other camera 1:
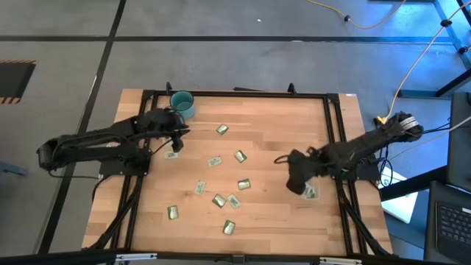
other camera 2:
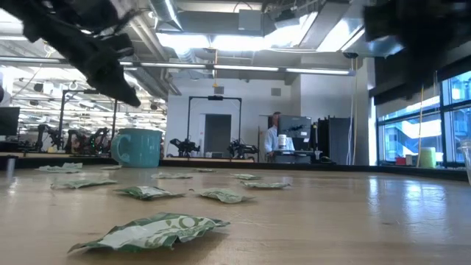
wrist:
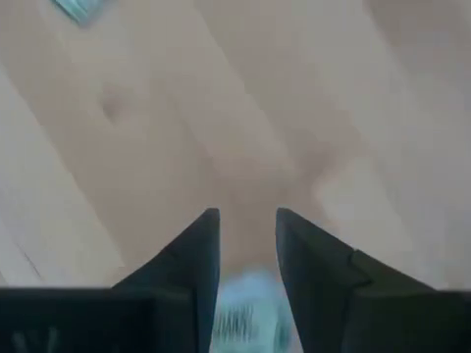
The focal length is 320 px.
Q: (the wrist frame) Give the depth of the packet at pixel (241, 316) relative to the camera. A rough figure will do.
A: 0.23 m
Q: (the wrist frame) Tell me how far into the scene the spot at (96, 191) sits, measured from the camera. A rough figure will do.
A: 0.23 m
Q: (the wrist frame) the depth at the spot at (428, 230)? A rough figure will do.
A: 0.22 m
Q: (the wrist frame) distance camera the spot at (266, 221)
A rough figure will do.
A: 0.22 m
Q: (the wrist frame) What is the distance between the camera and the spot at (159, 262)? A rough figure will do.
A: 0.07 m
